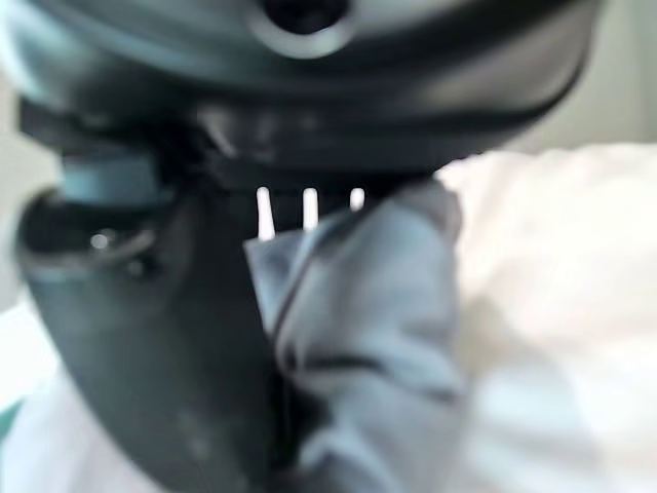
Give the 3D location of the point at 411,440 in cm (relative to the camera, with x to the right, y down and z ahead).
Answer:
(2.3, 5.0, 8.4)

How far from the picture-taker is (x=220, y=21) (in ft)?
0.141

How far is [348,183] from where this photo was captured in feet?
0.255

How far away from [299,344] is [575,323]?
10.2 centimetres

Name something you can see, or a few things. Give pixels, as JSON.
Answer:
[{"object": "grey cloth", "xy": [370, 308]}]

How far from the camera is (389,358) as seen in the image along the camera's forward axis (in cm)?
8.1

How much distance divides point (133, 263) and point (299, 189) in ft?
0.144

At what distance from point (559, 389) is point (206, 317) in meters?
0.106

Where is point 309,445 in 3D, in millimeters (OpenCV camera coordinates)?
(-5, 51, 85)

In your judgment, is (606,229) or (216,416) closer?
(216,416)

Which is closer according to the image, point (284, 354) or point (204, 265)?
point (204, 265)

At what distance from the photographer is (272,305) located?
0.089m

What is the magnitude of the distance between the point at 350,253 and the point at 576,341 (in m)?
0.089

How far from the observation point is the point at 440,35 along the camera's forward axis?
1.76 inches

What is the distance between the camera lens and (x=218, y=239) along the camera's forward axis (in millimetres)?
62

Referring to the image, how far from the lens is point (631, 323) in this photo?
0.104 meters

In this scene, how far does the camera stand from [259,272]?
0.089 metres

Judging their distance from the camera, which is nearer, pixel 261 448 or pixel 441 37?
pixel 441 37
